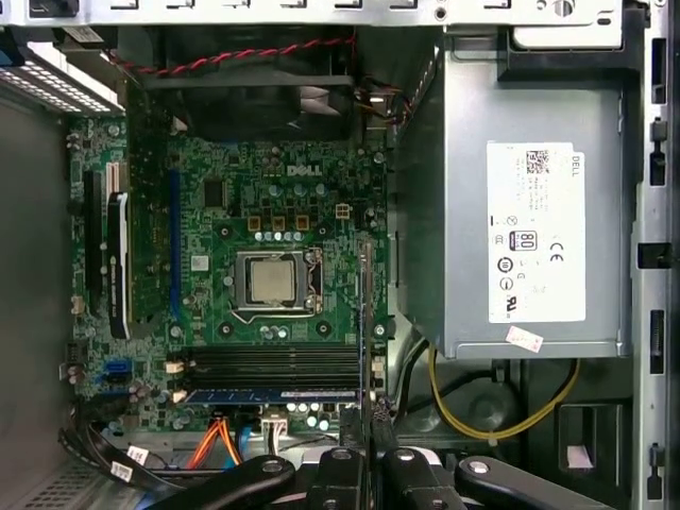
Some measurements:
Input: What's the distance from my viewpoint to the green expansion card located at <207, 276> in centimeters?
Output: 32.5
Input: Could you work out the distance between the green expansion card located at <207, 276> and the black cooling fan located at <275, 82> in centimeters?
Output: 18.6
